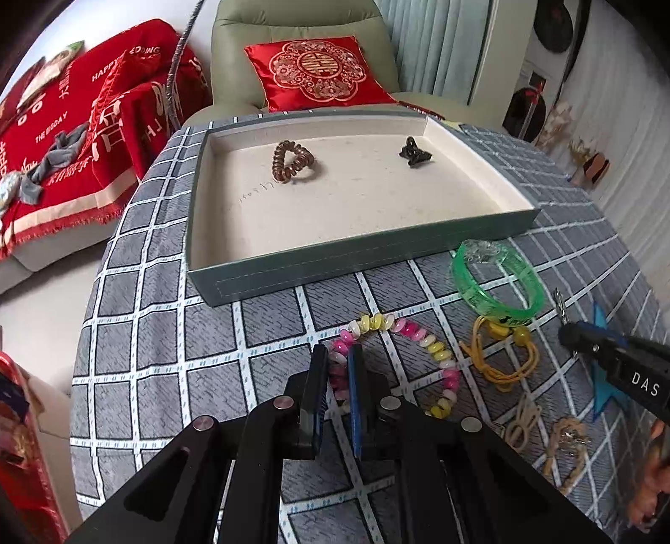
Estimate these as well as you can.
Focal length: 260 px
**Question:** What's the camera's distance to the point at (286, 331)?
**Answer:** around 0.140 m

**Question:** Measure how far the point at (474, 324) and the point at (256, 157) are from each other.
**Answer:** around 0.255 m

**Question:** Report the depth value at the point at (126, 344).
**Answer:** around 0.125 m

